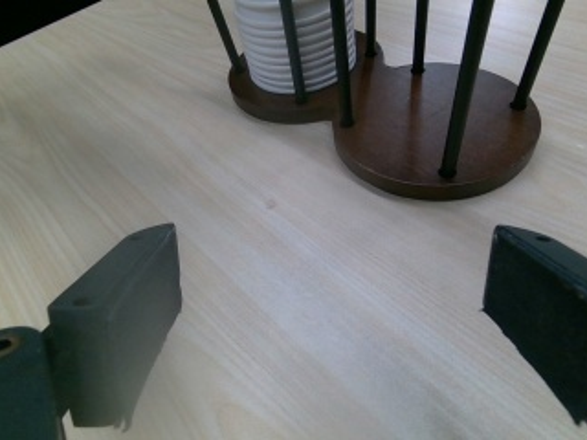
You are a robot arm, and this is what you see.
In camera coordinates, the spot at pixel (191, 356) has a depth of 16.3 centimeters.
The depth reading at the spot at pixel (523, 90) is 20.1 centimeters.
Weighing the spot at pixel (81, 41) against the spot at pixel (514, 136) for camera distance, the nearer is the spot at pixel (514, 136).
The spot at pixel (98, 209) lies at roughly 23.0 centimeters from the camera.
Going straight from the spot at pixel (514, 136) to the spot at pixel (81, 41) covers 40.3 centimeters.
